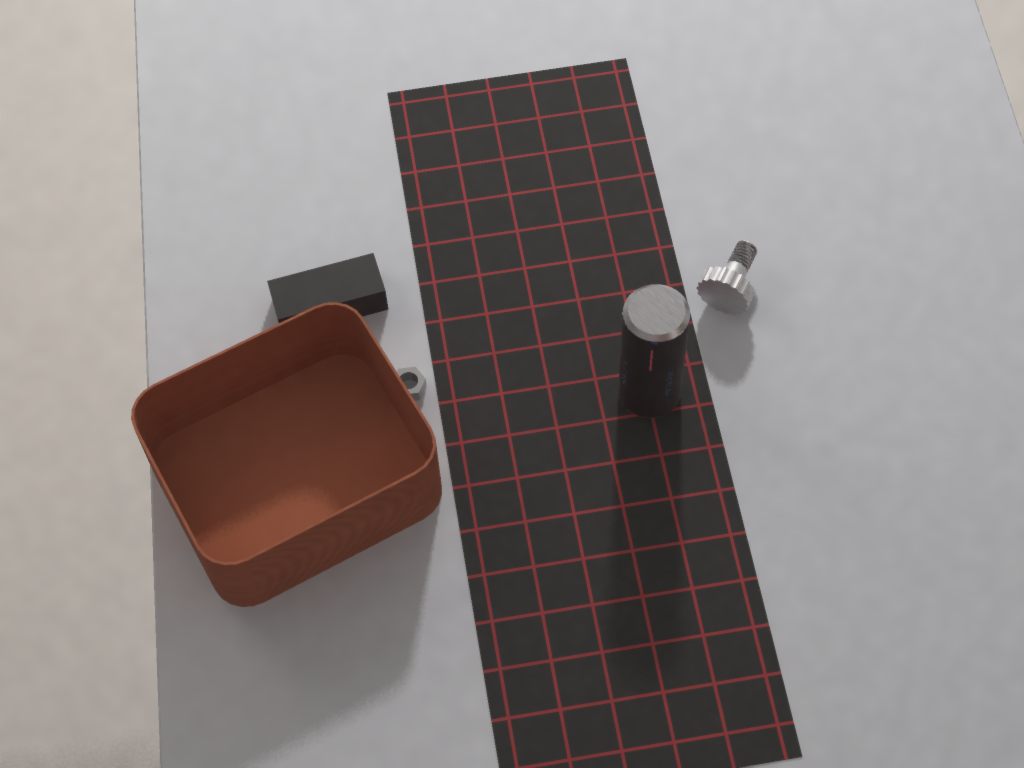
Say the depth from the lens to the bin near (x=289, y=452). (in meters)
1.49

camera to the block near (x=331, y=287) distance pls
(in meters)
1.54

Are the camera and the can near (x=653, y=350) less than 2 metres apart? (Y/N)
Y

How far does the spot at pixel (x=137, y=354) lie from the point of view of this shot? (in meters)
2.32

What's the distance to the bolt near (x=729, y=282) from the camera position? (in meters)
1.51

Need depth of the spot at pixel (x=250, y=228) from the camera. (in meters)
1.61

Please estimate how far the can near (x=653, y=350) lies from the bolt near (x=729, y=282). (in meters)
0.15

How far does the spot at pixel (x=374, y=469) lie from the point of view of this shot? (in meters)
1.48

